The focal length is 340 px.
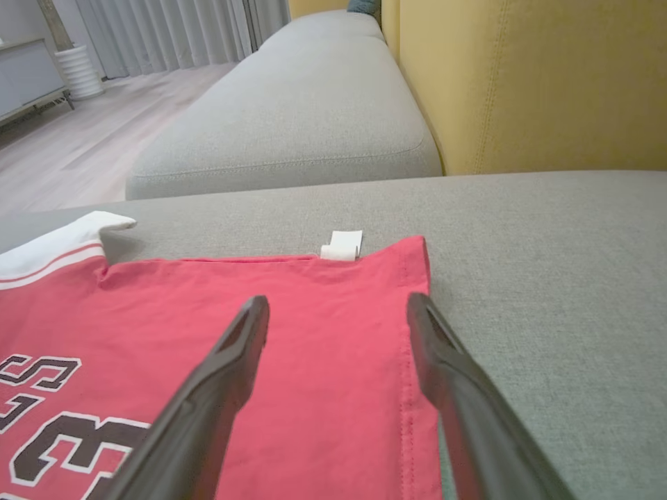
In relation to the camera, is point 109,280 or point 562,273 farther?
point 109,280

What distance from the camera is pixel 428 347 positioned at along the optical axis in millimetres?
85

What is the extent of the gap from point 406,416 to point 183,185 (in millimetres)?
537

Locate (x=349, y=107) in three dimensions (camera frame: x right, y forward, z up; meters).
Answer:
(0.029, 0.653, 0.263)

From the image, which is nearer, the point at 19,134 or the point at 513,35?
the point at 513,35

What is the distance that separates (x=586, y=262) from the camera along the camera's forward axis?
241 mm

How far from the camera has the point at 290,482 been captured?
0.14 meters

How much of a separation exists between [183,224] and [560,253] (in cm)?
33.6

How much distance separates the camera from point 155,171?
0.59 metres

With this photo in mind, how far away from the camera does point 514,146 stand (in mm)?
467

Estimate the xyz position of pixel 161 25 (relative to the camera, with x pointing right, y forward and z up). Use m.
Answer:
(-1.603, 3.279, 2.094)

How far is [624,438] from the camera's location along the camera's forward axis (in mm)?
149

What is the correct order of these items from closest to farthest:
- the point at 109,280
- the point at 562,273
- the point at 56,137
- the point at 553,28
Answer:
1. the point at 562,273
2. the point at 109,280
3. the point at 553,28
4. the point at 56,137

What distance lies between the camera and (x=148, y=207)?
1.331 feet

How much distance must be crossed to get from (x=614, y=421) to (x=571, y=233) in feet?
0.52

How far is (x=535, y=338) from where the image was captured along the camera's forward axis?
0.640ft

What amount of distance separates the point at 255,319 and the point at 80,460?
0.516 feet
